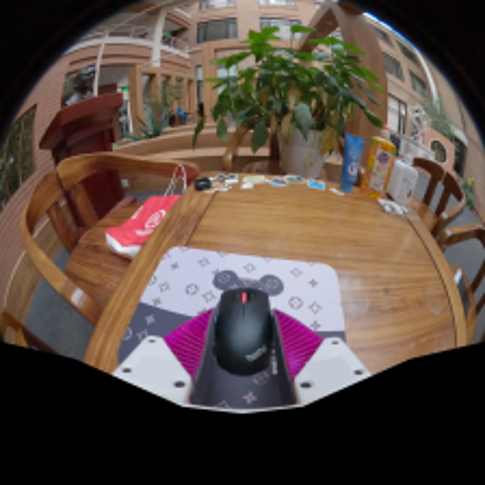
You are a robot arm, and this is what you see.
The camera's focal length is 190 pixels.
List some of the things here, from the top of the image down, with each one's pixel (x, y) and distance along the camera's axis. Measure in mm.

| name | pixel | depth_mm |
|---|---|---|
| wooden chair | [239, 137] | 899 |
| blue tube | [354, 146] | 376 |
| orange bottle | [382, 154] | 354 |
| small black object | [200, 185] | 438 |
| red shopping bag | [126, 239] | 486 |
| patterned mouse pad | [187, 284] | 236 |

